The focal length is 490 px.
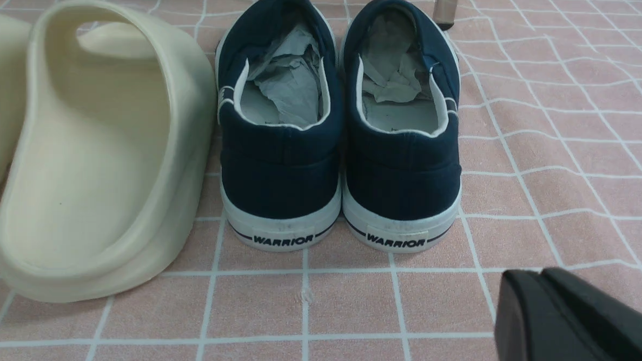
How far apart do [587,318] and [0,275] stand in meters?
0.279

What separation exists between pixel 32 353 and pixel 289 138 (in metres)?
0.156

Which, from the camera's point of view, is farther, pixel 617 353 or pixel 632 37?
pixel 632 37

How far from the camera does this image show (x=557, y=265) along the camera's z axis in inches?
10.92

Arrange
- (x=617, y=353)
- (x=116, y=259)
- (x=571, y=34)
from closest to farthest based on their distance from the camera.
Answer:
(x=617, y=353)
(x=116, y=259)
(x=571, y=34)

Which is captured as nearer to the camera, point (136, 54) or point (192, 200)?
point (192, 200)

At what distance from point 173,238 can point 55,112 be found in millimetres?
113

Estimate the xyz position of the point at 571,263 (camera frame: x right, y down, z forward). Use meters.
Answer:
(0.143, 0.048, 0.278)

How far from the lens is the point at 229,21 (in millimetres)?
494

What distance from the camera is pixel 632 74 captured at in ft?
1.458

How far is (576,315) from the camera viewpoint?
0.095 m

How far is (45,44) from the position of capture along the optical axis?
0.296 metres

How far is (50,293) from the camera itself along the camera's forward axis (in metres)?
0.239

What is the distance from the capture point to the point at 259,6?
31.2cm

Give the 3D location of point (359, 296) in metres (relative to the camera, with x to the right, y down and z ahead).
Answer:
(0.021, 0.062, 0.257)

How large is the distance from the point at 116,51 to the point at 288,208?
189 millimetres

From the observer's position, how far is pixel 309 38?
32.4 cm

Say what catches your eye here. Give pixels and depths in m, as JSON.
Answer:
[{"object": "rack leg", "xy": [446, 5], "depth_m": 0.494}, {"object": "cream slide", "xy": [103, 152], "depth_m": 0.308}]
